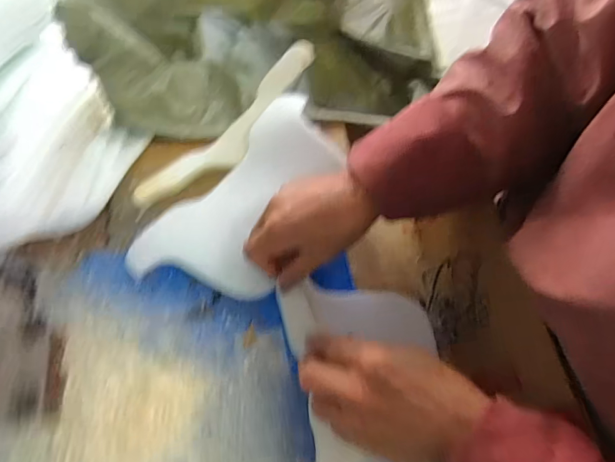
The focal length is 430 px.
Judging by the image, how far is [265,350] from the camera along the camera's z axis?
39.9 cm

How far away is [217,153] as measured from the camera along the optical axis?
1.557 ft

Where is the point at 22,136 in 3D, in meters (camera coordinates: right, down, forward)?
(-0.205, -0.068, 0.309)

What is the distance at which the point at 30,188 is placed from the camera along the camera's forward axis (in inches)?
12.15

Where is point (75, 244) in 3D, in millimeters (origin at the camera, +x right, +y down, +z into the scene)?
(-230, 13, 426)

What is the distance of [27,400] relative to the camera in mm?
124

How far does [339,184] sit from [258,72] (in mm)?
601

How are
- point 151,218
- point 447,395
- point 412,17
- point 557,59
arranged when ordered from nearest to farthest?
1. point 447,395
2. point 557,59
3. point 151,218
4. point 412,17

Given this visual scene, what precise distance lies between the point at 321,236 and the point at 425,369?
0.424 feet

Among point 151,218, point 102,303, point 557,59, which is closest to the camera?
point 557,59

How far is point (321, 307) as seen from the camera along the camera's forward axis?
0.40m

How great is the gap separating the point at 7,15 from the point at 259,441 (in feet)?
1.25

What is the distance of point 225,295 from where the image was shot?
0.41 m

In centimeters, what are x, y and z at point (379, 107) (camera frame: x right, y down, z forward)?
(13.2, -22.5, 78.8)

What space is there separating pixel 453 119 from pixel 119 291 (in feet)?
1.08

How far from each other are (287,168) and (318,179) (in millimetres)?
83

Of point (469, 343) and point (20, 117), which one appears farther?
point (469, 343)

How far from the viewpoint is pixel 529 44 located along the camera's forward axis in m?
0.33

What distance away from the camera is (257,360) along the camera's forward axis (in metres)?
0.39

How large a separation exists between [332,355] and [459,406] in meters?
0.10

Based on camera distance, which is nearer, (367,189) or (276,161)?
(367,189)

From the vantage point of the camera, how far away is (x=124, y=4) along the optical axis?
48.3 centimetres
